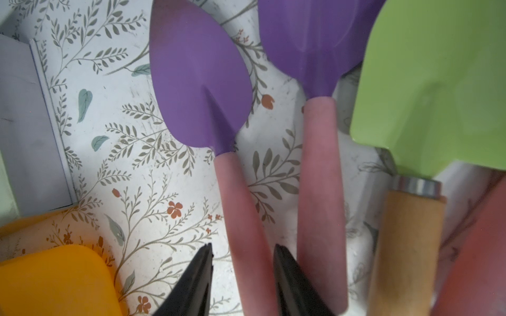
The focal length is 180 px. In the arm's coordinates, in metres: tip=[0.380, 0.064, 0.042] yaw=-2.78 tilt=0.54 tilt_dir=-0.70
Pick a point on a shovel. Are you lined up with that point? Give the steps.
Shovel: pixel (429, 112)
Spot straight below the gripper: (249, 251)
Error right in the image ≈ 0.090 m
Error up in the image ≈ 0.071 m
Image right, in the arm's axes = (cos(yaw), sin(yaw)) = (cos(-2.78), sin(-2.78)) = (-0.935, -0.354)
Image up, in the arm's axes = (-sin(yaw), cos(yaw)) = (0.354, -0.935)
Move = error right * image right + error up * image up = 0.090 * (-0.935, -0.354) + 0.071 * (0.354, -0.935) = (-0.059, -0.098) m
Goal = tip + move = (0.380, 0.064) + (-0.059, -0.098) = (0.321, -0.034) m
Distance to move = sqrt((-0.059)^2 + (-0.098)^2) = 0.114 m
Lined up (within 0.02 m)? 0.114 >= 0.02, so no
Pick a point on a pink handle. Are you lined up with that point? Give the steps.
Pink handle: pixel (322, 221)
Spot straight below the gripper: (249, 251)
Error right in the image ≈ 0.038 m
Error up in the image ≈ 0.021 m
Image right, in the arm's axes = (cos(yaw), sin(yaw)) = (cos(-2.78), sin(-2.78)) = (-0.935, -0.354)
Image up, in the arm's axes = (-sin(yaw), cos(yaw)) = (0.354, -0.935)
Move = error right * image right + error up * image up = 0.038 * (-0.935, -0.354) + 0.021 * (0.354, -0.935) = (-0.028, -0.033) m
Goal = tip + move = (0.380, 0.064) + (-0.028, -0.033) = (0.352, 0.031) m
Distance to move = sqrt((-0.028)^2 + (-0.033)^2) = 0.043 m
Lined up (within 0.02 m)? 0.043 >= 0.02, so no
